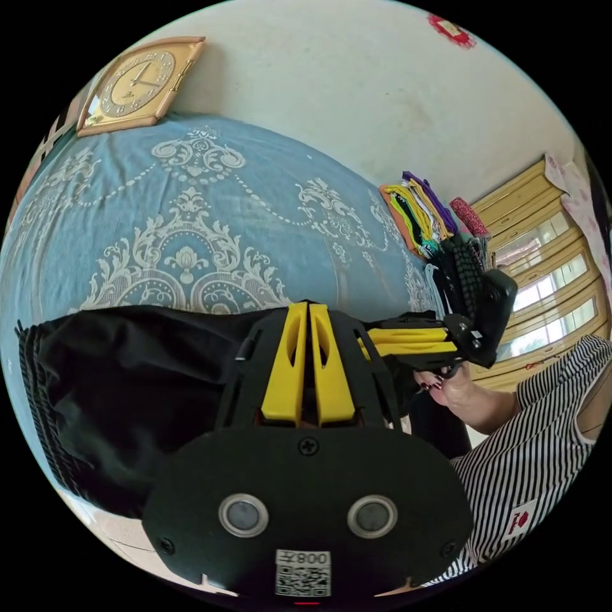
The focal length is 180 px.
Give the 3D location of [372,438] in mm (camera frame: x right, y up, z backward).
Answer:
(23, -44, -52)

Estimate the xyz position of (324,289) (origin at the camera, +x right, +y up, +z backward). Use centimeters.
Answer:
(4.9, 6.8, -52.0)

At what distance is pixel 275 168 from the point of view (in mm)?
594

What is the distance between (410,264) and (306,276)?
0.862 meters

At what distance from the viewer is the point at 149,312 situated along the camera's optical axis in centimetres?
23.6

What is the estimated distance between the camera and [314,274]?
0.516 metres

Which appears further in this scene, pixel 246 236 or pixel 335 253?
pixel 335 253

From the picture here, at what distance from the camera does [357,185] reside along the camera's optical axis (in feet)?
3.335

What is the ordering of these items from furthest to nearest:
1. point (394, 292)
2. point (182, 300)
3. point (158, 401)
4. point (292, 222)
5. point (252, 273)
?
point (394, 292) → point (292, 222) → point (252, 273) → point (182, 300) → point (158, 401)

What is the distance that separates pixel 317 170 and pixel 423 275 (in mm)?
953

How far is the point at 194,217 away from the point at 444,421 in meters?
1.188

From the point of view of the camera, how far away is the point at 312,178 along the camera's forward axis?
714mm

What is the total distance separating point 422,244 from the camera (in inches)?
40.28

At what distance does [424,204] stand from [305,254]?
105.5cm

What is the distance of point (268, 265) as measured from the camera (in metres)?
0.438

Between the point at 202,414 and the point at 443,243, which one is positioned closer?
the point at 202,414

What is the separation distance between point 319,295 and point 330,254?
6.96 inches

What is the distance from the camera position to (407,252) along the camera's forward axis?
1060 millimetres

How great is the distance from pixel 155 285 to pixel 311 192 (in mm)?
679

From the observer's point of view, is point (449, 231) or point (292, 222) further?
point (449, 231)

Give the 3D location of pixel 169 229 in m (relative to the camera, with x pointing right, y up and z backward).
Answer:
(-0.325, 0.193, -0.318)

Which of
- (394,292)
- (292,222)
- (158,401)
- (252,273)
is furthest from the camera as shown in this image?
(394,292)

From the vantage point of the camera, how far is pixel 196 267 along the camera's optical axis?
33.6 centimetres
